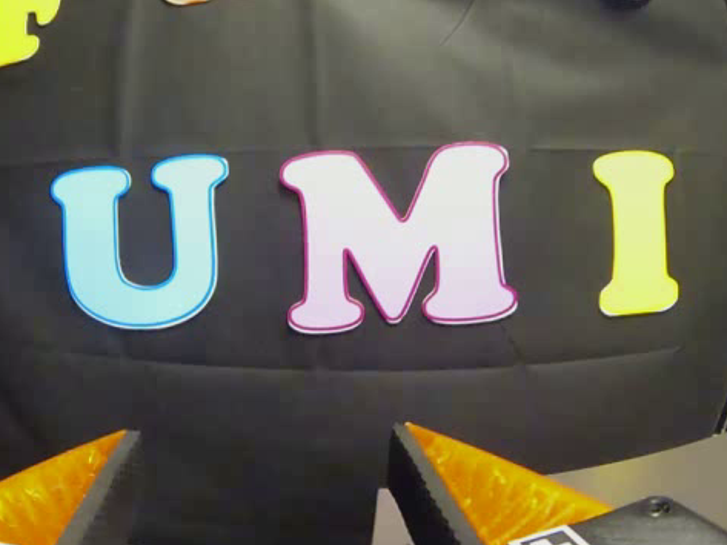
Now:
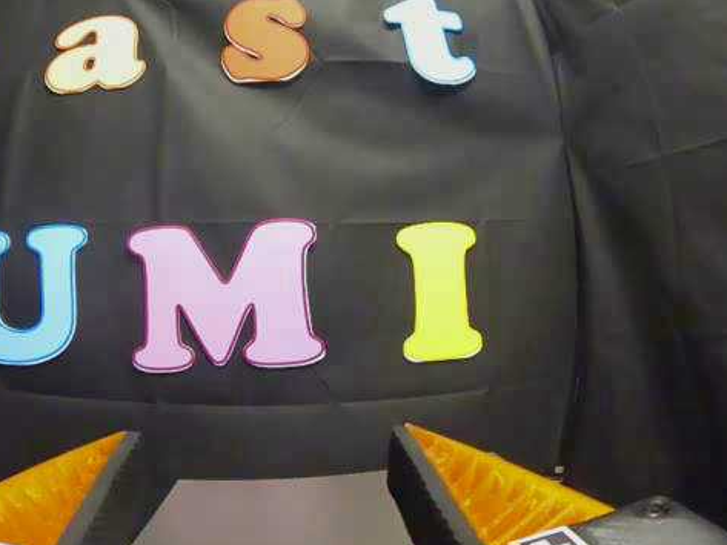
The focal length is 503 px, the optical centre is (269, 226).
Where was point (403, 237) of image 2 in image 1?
[600, 167]
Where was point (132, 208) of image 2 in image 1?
[284, 131]
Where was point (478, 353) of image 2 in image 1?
[674, 306]
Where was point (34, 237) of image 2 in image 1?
[161, 172]
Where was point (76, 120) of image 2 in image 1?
[202, 34]
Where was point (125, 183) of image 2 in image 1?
[271, 103]
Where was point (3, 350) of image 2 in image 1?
[127, 312]
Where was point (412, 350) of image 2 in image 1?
[608, 302]
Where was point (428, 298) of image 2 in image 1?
[626, 240]
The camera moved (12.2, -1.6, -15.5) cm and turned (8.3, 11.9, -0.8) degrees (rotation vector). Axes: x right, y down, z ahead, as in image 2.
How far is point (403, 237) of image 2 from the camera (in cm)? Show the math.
In image 1: (600, 167)
Lens distortion: too large to triangulate
Depth by eye ≈ 91.8 cm
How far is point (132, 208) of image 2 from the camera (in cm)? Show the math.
In image 1: (284, 131)
Lens distortion: too large to triangulate
Depth by eye ≈ 93.3 cm
